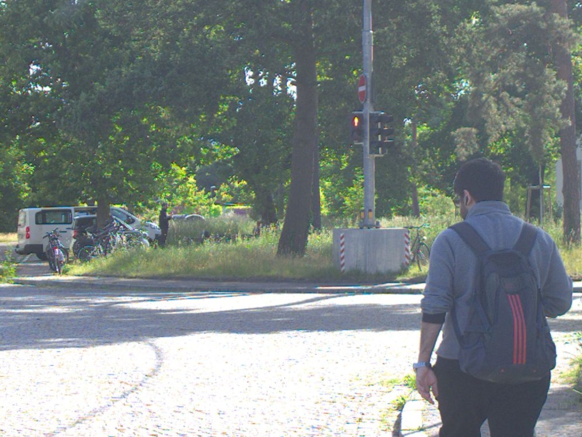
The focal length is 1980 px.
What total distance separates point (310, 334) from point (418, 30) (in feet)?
83.4

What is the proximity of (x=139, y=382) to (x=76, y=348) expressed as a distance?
14.4ft

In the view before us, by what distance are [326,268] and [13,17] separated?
20073mm

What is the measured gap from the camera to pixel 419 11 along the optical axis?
4775 centimetres

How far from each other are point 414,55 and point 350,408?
1115 inches

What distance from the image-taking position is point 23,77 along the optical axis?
6040 cm

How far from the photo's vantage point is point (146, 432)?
1371cm

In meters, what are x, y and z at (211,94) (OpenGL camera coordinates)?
(-1.96, 3.04, -48.83)

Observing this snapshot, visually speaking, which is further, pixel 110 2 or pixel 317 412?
pixel 110 2

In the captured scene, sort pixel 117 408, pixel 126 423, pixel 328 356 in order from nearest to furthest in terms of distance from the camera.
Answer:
pixel 126 423, pixel 117 408, pixel 328 356

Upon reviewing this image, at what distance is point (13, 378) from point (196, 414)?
350 centimetres

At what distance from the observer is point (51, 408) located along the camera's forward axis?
15.4m

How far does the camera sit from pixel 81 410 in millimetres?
15173

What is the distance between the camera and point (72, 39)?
58099 mm

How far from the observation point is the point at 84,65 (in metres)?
58.5

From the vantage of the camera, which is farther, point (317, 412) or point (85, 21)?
point (85, 21)

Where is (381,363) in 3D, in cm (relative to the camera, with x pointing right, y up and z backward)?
(91, -146, -2007)

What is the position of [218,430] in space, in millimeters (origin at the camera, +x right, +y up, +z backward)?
(-520, -1514, -14186)

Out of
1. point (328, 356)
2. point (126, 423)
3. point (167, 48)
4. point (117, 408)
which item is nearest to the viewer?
point (126, 423)

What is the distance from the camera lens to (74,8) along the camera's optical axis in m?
57.2

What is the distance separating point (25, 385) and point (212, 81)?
2796cm

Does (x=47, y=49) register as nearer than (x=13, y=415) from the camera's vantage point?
No

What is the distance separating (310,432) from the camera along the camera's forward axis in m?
14.3
